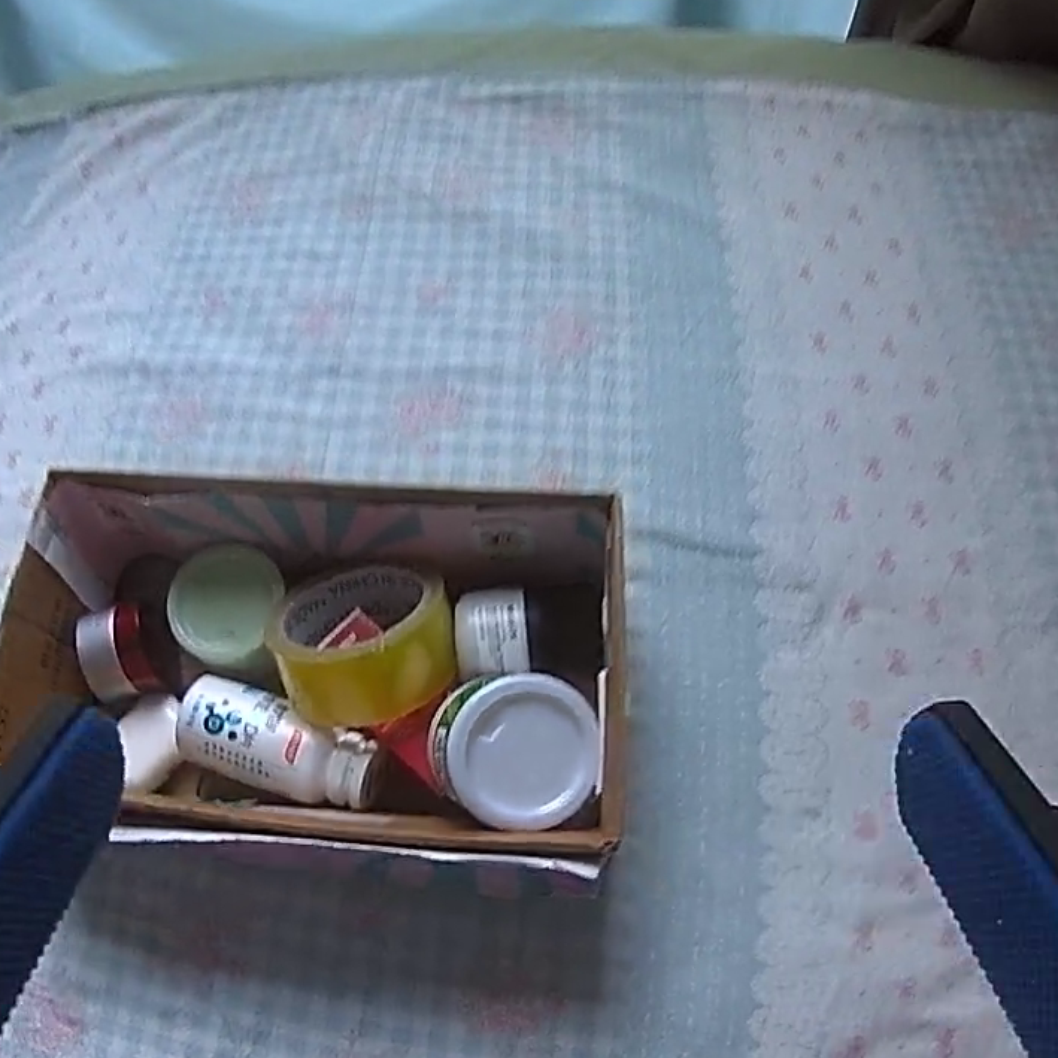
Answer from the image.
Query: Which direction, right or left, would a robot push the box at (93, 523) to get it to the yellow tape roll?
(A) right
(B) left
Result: A
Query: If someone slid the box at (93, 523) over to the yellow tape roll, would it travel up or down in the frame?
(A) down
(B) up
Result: A
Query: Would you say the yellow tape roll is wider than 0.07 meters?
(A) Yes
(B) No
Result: A
